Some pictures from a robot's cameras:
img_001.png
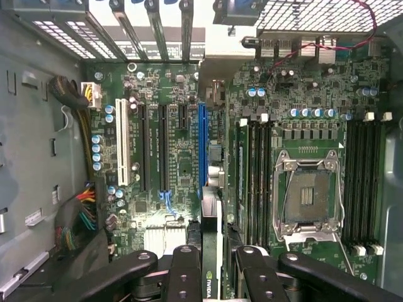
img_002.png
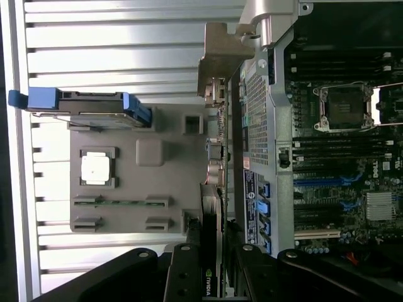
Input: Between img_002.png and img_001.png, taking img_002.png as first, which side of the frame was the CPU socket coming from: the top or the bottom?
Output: the top
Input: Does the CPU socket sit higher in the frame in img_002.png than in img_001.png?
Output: yes
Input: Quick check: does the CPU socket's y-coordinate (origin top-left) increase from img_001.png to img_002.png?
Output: no
